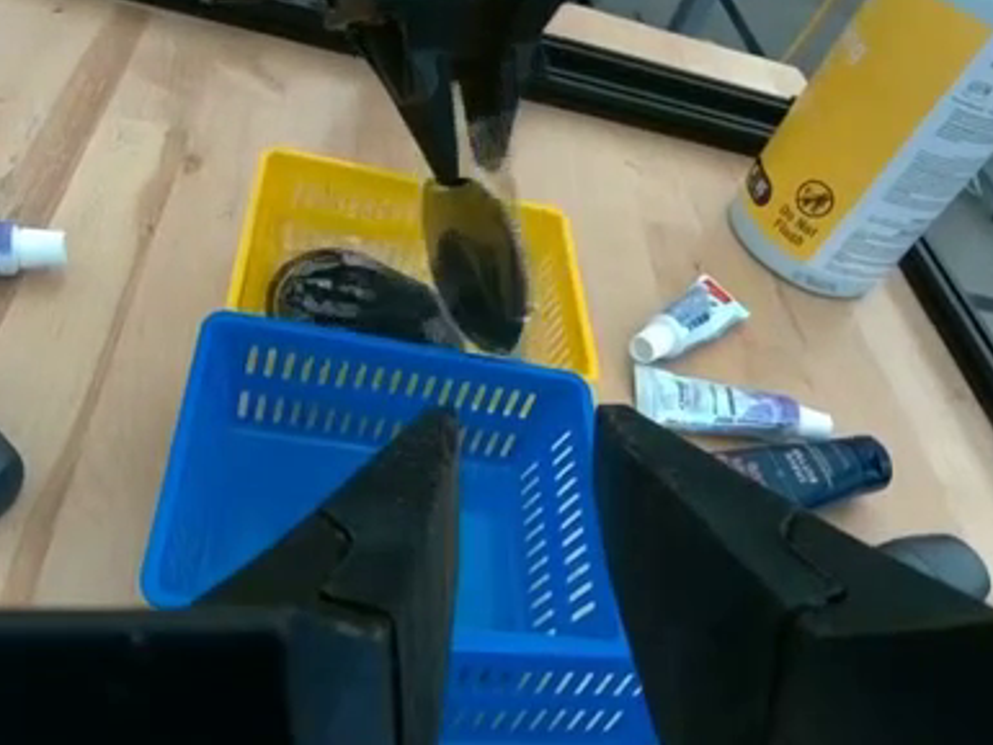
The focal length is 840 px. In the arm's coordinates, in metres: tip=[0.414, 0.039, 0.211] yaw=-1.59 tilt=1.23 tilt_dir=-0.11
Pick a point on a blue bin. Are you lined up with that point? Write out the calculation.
Blue bin: pixel (274, 488)
Going straight down, the gripper lands: below the picture
Offset right in the picture ≈ -0.027 m
Offset up in the picture ≈ 0.127 m
Picture right, in the arm's axes = (cos(yaw), sin(yaw)) = (cos(-1.59), sin(-1.59)) = (-0.019, -1.000)
Picture up, in the arm's axes = (-sin(yaw), cos(yaw)) = (1.000, -0.019)
Move = offset right · picture right + offset up · picture up = -0.027 · (-0.019, -1.000) + 0.127 · (1.000, -0.019) = (0.128, 0.025) m
New position = tip + move = (0.414, 0.039) + (0.128, 0.025) = (0.542, 0.064) m
Length of the move = √(0.128² + 0.025²) = 0.130 m
Lined up (within 0.02 m)? 0.130 ≥ 0.02, so no
